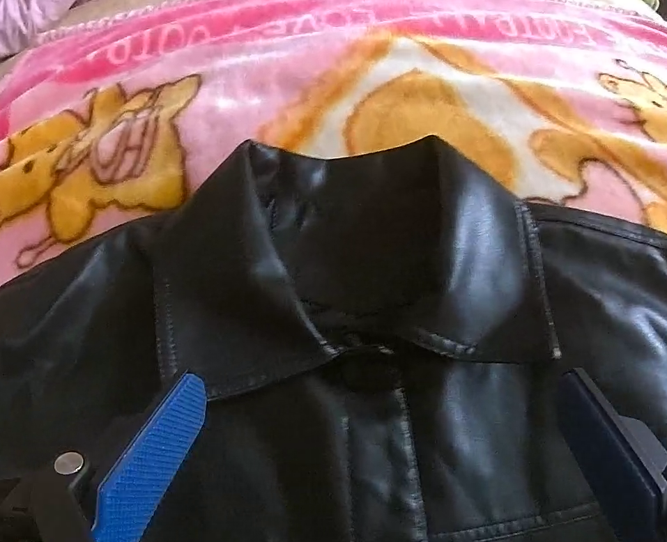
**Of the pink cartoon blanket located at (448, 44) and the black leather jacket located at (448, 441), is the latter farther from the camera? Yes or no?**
no

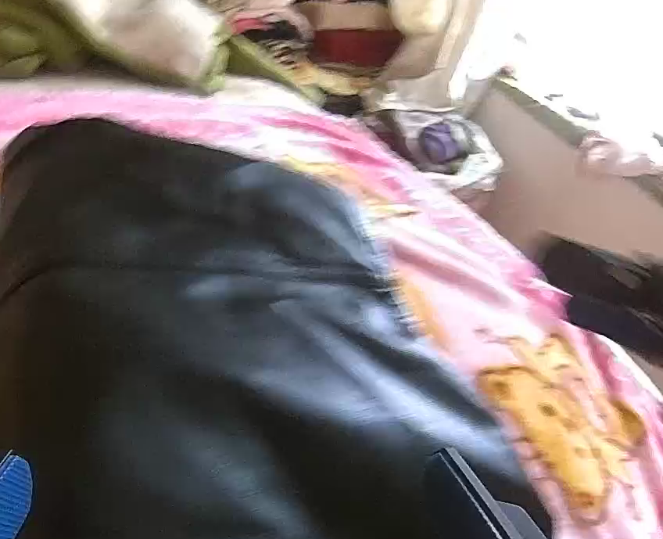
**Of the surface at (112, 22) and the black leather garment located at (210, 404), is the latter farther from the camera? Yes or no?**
no

